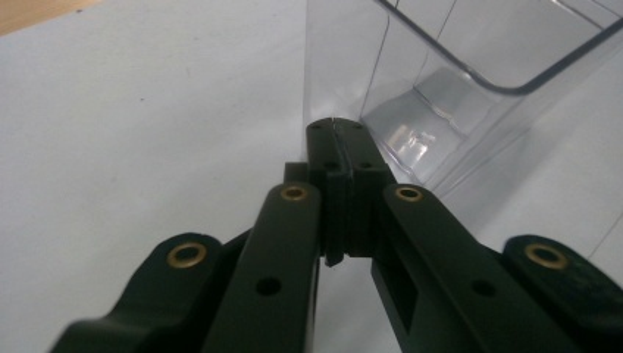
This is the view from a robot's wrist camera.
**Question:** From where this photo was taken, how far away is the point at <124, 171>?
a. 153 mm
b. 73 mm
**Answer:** a

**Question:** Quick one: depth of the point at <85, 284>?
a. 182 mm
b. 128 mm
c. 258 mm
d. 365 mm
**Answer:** b

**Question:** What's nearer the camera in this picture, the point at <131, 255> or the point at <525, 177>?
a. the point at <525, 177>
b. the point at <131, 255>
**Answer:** b

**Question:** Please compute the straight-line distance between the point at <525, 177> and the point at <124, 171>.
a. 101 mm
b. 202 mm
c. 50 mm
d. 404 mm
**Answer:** b

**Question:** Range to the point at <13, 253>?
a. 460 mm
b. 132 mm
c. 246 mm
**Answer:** b

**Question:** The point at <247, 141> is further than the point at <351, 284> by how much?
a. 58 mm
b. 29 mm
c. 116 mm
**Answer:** b

